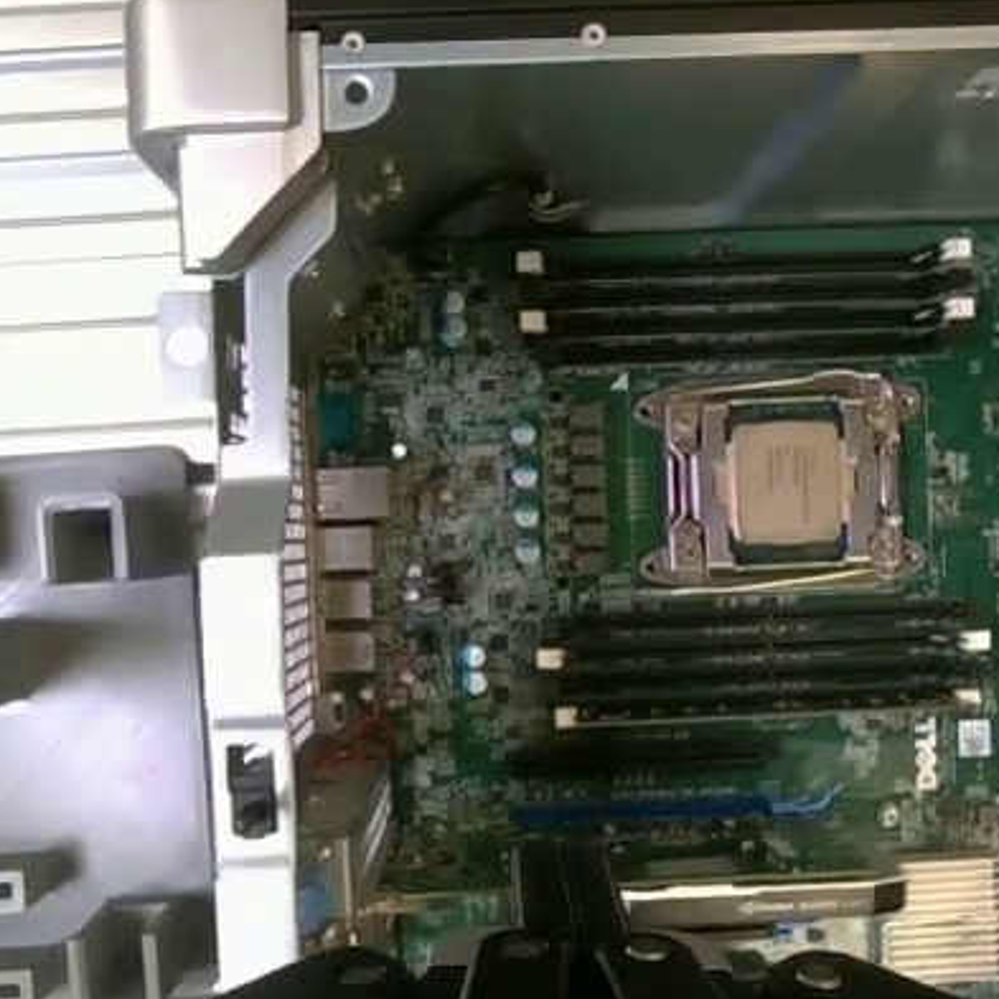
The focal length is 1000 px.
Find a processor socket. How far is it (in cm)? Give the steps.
Location: (779, 466)
Edges: (666, 486), (900, 478)
Span in the image = sqrt((900 - 666)**2 + (486 - 478)**2) = 234 px
Physical span ~ 8.3 cm
Depth = focal length * physical span / span in the image = 1000 * 8.3 / 234 = 35.5 cm
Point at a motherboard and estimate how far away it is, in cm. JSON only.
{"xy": [751, 555], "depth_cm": 35.4}
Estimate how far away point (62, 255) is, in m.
0.38
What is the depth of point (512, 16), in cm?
20.7
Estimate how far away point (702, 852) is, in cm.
31.2
